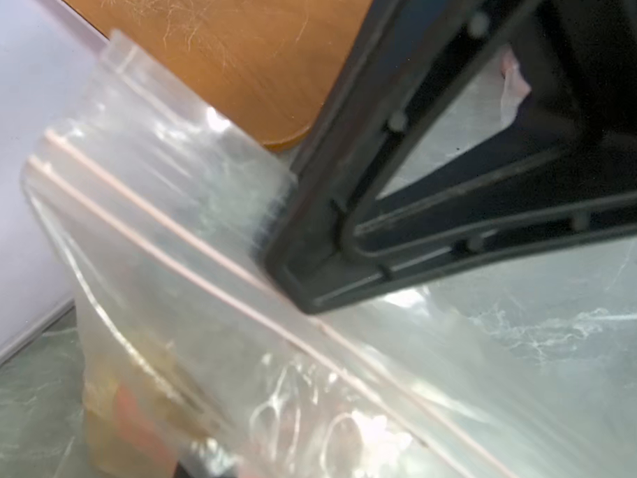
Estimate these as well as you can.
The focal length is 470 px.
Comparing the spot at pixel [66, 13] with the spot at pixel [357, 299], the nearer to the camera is the spot at pixel [357, 299].
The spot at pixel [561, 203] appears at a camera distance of 3.4 inches.
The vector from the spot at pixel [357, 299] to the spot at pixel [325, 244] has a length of 0.5 inches.
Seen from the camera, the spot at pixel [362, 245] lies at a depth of 3.3 inches.
